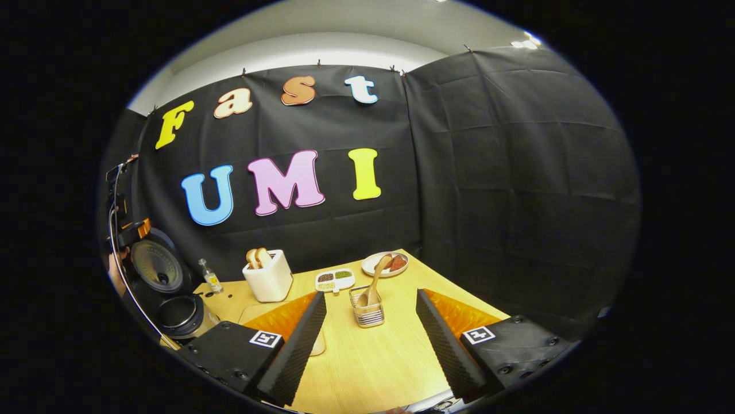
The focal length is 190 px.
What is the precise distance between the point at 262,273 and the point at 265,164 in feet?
1.877

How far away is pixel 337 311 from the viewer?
48.4cm

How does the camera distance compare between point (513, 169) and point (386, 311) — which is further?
point (513, 169)

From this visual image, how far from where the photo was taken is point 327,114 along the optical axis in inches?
33.86

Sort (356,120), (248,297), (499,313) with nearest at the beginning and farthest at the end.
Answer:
(499,313)
(248,297)
(356,120)

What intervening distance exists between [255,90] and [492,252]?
165.9cm

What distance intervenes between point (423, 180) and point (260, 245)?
1011mm

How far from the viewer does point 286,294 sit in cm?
57.6

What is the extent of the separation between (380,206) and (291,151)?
23.16 inches

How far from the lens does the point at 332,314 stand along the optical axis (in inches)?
18.38

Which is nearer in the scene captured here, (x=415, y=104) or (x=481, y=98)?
(x=481, y=98)

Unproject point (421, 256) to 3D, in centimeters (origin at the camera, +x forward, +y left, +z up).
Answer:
(119.6, -36.7, -35.3)

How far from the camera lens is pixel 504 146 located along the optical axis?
2.217 feet

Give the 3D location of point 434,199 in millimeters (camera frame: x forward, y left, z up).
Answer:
(1070, -406, 82)

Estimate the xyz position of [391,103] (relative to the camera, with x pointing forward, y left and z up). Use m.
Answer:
(1.032, -0.157, 0.824)

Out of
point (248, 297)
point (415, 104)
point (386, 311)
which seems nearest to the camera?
point (386, 311)

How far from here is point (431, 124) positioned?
39.11 inches

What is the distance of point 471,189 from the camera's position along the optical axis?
2.878 feet

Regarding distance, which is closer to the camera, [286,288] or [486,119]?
[286,288]

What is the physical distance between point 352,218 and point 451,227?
58.5 cm

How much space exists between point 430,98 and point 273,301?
1.492 metres

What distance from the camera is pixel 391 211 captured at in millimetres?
1072

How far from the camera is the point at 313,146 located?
85.2cm
